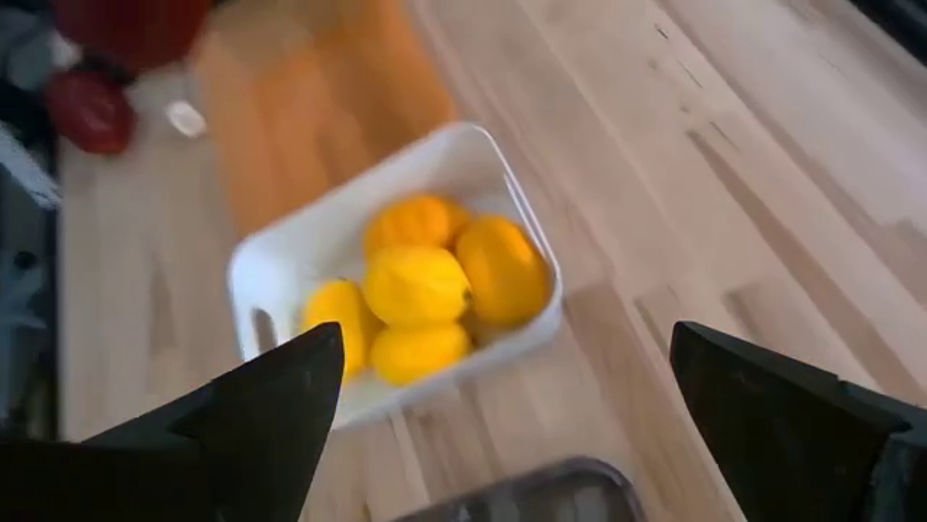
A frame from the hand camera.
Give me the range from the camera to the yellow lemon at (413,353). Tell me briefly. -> About 28.9 cm.
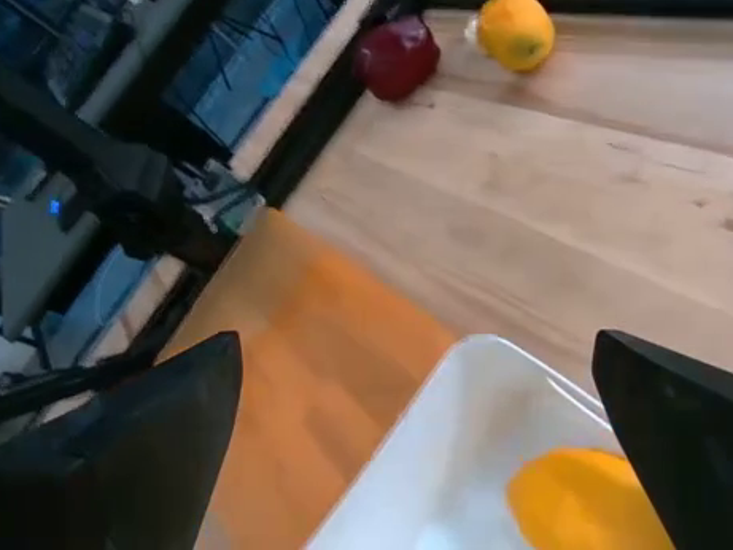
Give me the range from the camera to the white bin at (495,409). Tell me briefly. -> About 28.2 cm.
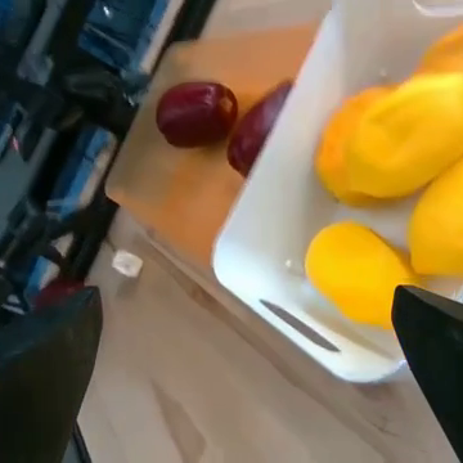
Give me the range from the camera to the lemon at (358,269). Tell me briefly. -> About 22.0 cm.
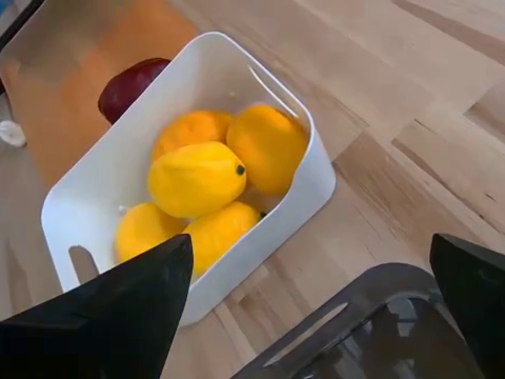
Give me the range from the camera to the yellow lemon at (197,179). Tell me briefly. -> About 20.9 cm.
